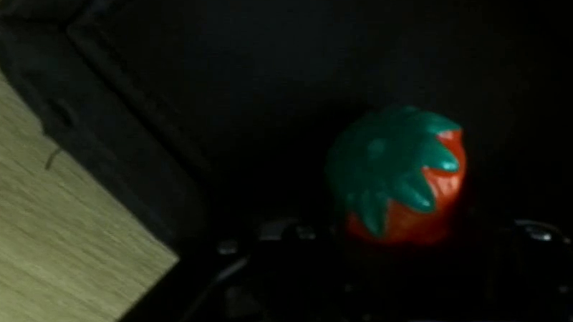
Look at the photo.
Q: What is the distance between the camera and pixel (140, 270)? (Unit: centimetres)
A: about 20.3 cm
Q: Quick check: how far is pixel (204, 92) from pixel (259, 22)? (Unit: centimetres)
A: about 3.1 cm
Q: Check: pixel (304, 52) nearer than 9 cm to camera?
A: no
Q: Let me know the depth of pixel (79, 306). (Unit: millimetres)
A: about 204 mm
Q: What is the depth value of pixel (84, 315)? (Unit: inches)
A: about 8.1 in
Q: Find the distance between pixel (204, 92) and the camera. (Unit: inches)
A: about 7.3 in
